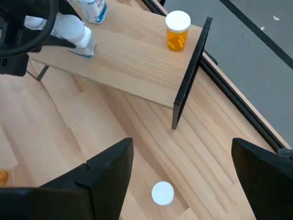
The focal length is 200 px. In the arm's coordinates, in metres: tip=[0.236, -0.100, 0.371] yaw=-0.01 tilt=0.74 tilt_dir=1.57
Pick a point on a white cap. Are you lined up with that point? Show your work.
White cap: pixel (163, 193)
Spot straight below the gripper: (172, 178)
Offset right in the image ≈ -0.020 m
Offset up in the image ≈ -0.031 m
Image right, in the arm's axes = (cos(yaw), sin(yaw)) = (cos(-0.01), sin(-0.01)) = (1.000, -0.010)
Image up, in the arm's axes = (-sin(yaw), cos(yaw)) = (0.010, 1.000)
Move = offset right × image right + offset up × image up = -0.020 × (1.000, -0.010) + (-0.031) × (0.010, 1.000) = (-0.020, -0.031) m
New position = tip + move = (0.236, -0.100) + (-0.020, -0.031) = (0.216, -0.131) m
Distance to move = √((-0.020)² + (-0.031)²) = 0.037 m
Lined up (within 0.02 m)? 0.037 ≥ 0.02, so no
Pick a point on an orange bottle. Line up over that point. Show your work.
Orange bottle: pixel (177, 30)
Spot straight below the gripper: (172, 178)
Offset right in the image ≈ 0.007 m
Offset up in the image ≈ 0.235 m
Image right, in the arm's axes = (cos(yaw), sin(yaw)) = (cos(-0.01), sin(-0.01)) = (1.000, -0.010)
Image up, in the arm's axes = (-sin(yaw), cos(yaw)) = (0.010, 1.000)
Move = offset right × image right + offset up × image up = 0.007 × (1.000, -0.010) + 0.235 × (0.010, 1.000) = (0.009, 0.235) m
New position = tip + move = (0.236, -0.100) + (0.009, 0.235) = (0.245, 0.135) m
Distance to move = √(0.009² + 0.235²) = 0.235 m
Already lined up (within 0.02 m)? 0.235 ≥ 0.02, so no
